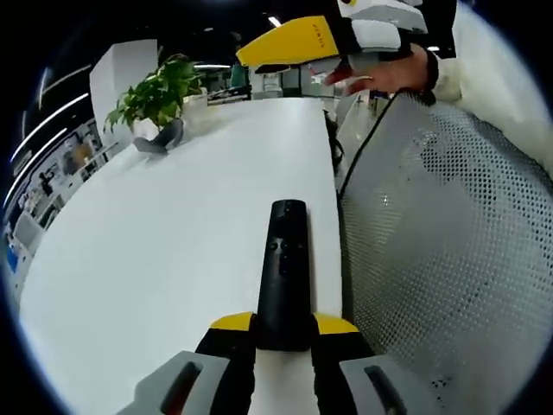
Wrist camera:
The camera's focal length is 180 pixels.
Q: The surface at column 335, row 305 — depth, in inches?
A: That's 5.0 in.
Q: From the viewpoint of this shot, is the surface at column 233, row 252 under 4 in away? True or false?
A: False
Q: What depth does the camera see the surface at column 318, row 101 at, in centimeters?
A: Roughly 93.7 cm.
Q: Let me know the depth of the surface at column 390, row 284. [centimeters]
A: Somewhere near 12.0 cm.
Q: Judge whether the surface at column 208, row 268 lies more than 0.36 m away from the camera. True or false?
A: False
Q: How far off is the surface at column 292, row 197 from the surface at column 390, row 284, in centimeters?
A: About 15.4 cm, straight-line.
